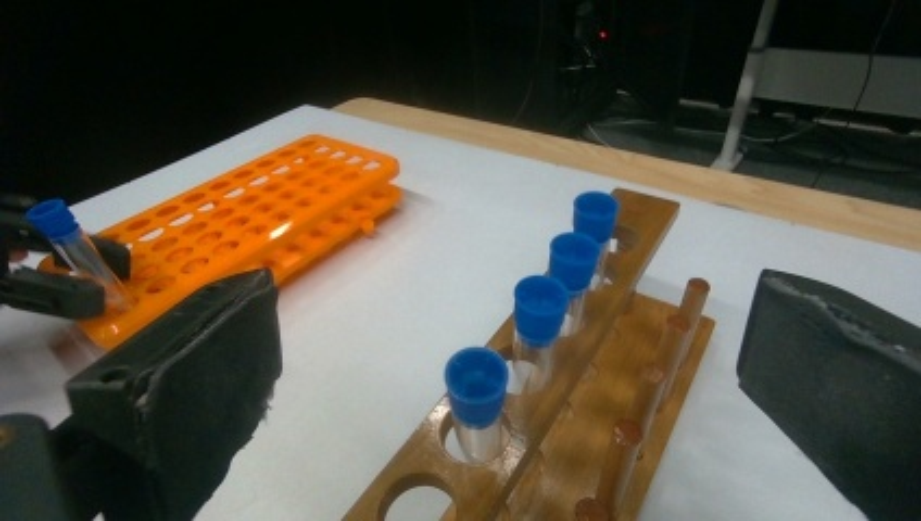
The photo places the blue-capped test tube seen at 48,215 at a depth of 22.9 cm.
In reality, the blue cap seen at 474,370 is 1.4 cm wide.
